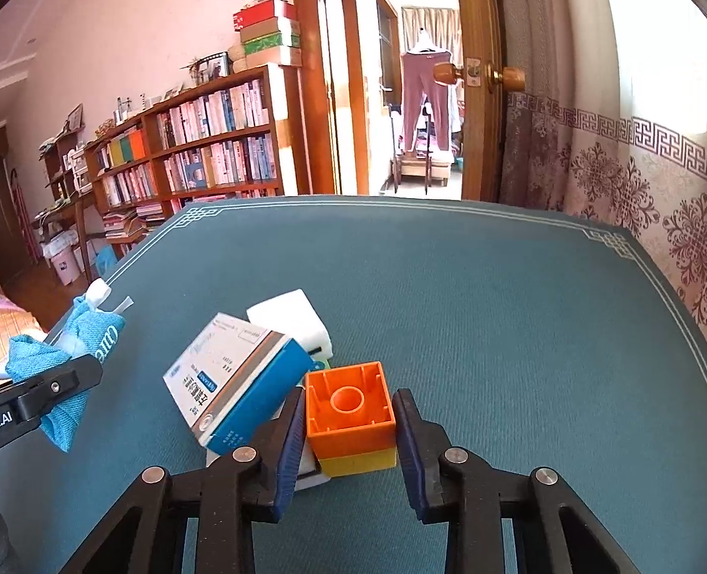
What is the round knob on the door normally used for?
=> Opening and closing the door
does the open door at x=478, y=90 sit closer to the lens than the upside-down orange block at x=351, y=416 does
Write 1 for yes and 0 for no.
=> 0
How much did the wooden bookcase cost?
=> I can't tell the bookcase's price from the photo.
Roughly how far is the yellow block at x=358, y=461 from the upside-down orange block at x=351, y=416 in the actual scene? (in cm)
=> About 2.3 cm.
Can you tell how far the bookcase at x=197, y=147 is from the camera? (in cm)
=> About 127.4 cm.
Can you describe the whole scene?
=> A black gripper is at a toy block over a teal surface, with a blue and white box and a white object close by. On the left, another gripper holds a bright blue cloth. Behind the table are a bookcase full of books, an open wooden door and a patterned curtain.
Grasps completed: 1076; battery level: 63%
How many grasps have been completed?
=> 1076 grasps have been completed.
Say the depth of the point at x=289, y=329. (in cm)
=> About 19.3 cm.
